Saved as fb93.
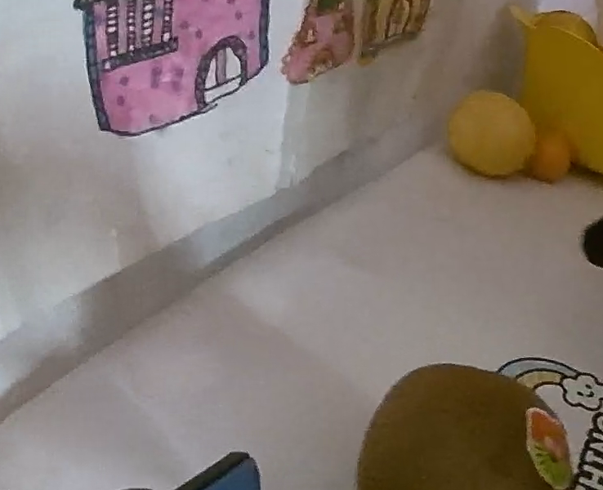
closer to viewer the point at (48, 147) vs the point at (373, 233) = the point at (48, 147)
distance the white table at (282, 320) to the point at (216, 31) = 11.0 cm
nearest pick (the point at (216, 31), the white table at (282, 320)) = the point at (216, 31)
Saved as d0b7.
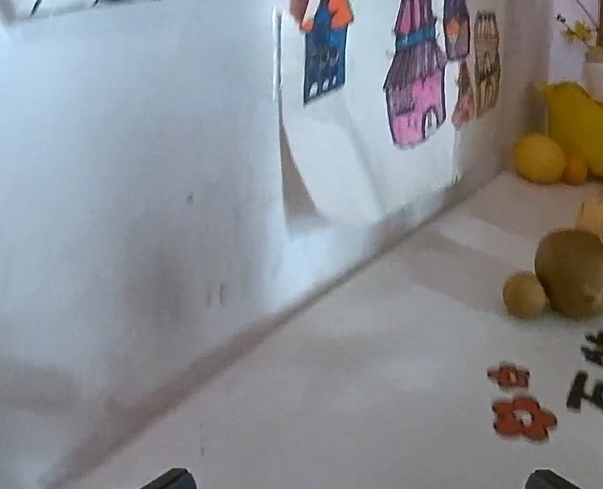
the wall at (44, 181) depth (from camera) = 16.4 cm
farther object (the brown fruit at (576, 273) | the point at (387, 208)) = the point at (387, 208)
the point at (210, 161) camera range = 22.4 cm
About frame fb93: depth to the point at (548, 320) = 25.2 cm
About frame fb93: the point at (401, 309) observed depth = 24.8 cm
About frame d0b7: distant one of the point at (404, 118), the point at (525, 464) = the point at (404, 118)
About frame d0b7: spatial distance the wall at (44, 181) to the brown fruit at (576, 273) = 26.2 cm
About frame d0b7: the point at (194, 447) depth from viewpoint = 19.7 cm
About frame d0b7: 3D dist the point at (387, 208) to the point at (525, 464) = 17.9 cm
